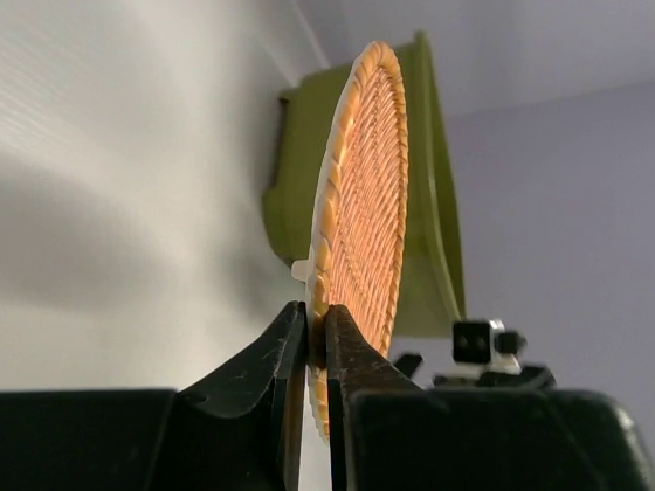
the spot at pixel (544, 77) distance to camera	806 millimeters.
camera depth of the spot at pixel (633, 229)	771 millimeters.
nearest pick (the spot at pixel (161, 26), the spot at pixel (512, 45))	The spot at pixel (161, 26).
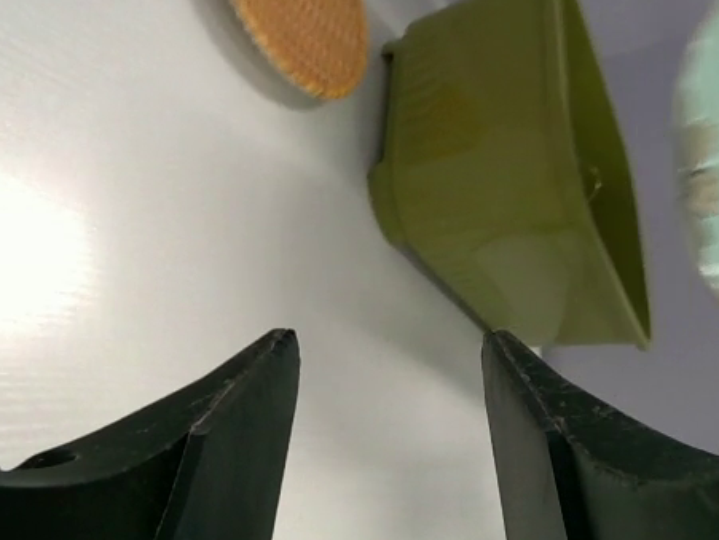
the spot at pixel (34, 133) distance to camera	258 millimeters.
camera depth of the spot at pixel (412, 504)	484 millimeters.
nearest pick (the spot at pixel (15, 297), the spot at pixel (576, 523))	The spot at pixel (576, 523).
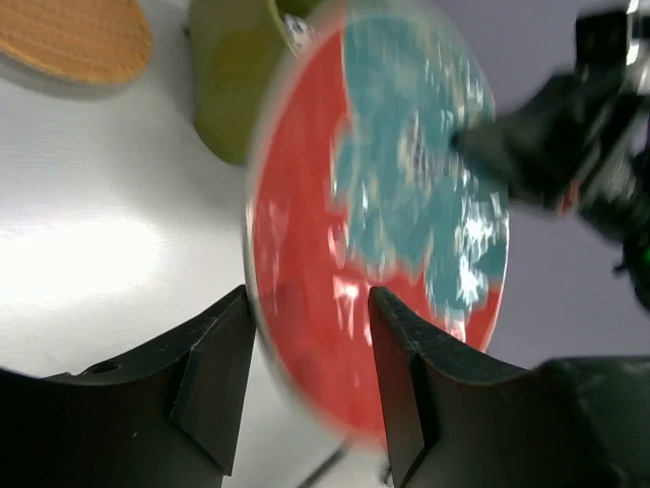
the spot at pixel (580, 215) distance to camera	316 millimeters.
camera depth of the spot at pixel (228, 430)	108 millimeters.
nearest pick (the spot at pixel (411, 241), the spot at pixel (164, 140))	The spot at pixel (411, 241).
